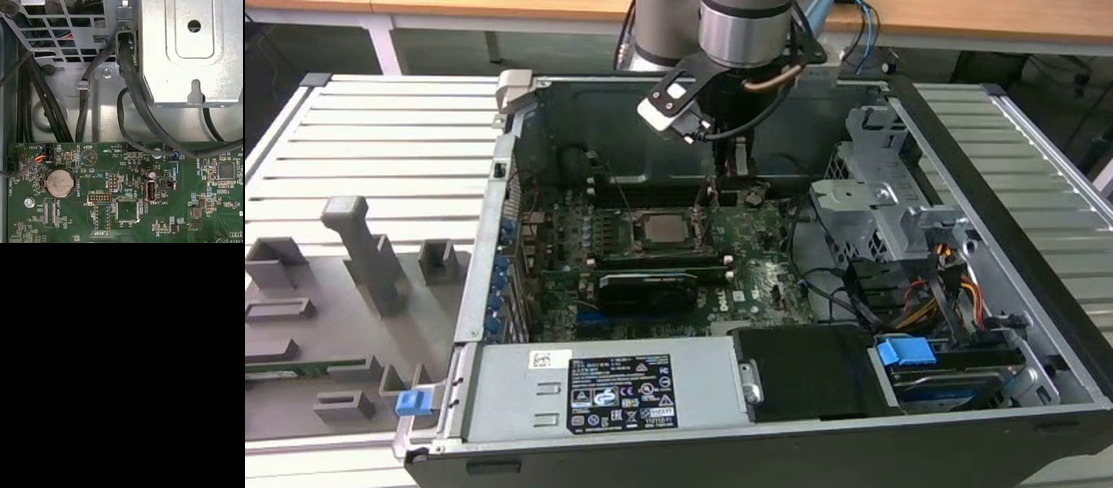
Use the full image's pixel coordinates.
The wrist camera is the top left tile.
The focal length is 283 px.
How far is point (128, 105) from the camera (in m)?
0.225
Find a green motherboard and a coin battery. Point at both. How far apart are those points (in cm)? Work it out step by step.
Green motherboard: at (179, 215), depth ≈ 20.8 cm
Coin battery: at (59, 181), depth ≈ 20.3 cm
Gap across the image ≈ 9.0 cm
Depth gap = 20.8 − 20.3 = 0.5 cm
Distance = √(gap across the image² + depth gap²) = √(9.0² + 0.5²) = 9.0 cm
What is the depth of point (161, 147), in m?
0.210
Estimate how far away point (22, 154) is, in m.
0.210
